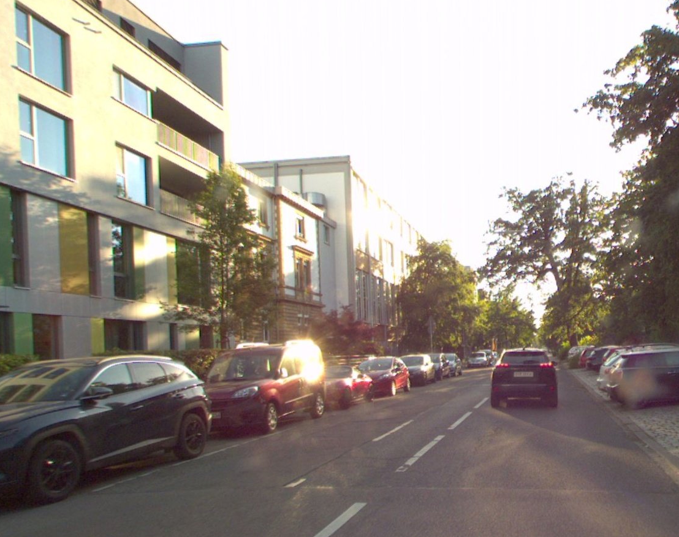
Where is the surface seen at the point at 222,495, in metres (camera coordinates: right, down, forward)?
(-1.23, 2.46, 6.75)

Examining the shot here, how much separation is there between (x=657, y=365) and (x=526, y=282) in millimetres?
50732

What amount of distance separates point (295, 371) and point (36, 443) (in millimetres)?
7257

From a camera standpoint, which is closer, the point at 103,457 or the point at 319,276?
the point at 103,457

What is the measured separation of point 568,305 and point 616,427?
162ft

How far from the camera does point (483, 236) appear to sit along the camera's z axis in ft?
202

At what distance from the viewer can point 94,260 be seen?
24.5 meters

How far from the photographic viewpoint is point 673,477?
231 inches

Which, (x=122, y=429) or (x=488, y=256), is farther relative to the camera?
(x=488, y=256)

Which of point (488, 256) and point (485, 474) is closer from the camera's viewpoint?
point (485, 474)

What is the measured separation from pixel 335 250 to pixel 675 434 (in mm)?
43885

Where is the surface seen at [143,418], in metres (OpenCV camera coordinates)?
(-2.60, 2.10, 9.01)

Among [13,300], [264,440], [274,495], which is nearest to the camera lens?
[274,495]

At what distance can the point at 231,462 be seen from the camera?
898 centimetres

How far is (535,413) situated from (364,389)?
6.62 meters

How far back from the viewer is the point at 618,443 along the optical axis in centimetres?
841

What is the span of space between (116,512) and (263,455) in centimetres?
311

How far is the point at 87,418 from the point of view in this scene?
7952 millimetres

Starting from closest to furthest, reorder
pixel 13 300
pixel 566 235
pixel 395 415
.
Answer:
pixel 395 415 → pixel 13 300 → pixel 566 235

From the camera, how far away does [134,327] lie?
2651cm

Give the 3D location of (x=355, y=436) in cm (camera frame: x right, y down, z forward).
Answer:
(30, 293, 1052)

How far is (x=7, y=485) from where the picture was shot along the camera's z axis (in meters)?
6.99

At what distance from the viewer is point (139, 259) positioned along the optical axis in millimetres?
26617
